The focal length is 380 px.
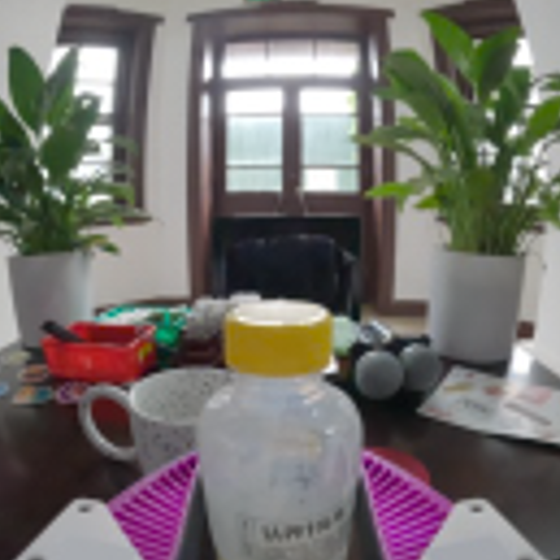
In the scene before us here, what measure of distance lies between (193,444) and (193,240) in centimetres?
332.8

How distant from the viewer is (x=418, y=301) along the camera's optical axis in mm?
3447

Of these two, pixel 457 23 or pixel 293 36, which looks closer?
pixel 457 23

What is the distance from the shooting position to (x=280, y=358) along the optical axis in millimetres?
113

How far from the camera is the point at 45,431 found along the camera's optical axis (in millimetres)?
313

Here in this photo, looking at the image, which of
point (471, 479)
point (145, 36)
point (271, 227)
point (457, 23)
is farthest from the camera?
point (145, 36)

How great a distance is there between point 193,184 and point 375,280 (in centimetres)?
192.7

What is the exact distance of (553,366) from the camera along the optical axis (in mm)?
1076

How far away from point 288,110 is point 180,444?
3.704 m

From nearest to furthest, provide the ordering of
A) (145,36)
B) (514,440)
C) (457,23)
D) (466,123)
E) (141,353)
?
(514,440)
(141,353)
(466,123)
(457,23)
(145,36)

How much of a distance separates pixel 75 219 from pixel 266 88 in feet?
11.124

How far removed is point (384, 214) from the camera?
330.5 cm

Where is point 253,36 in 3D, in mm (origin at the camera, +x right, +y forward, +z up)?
(-257, 3338, 2525)

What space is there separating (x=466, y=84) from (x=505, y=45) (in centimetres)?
323.1

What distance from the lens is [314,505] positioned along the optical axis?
0.366 ft

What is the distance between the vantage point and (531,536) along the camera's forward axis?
0.170m

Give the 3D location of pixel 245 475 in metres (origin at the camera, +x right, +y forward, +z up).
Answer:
(-0.011, 0.109, -0.062)

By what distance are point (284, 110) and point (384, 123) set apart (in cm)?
97.2

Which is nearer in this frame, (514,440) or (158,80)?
(514,440)

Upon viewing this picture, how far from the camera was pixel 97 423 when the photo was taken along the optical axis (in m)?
0.343

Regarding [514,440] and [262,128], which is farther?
[262,128]

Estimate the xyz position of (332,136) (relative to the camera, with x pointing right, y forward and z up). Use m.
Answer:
(0.509, 3.518, 1.407)

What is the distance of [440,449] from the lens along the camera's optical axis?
30.1cm
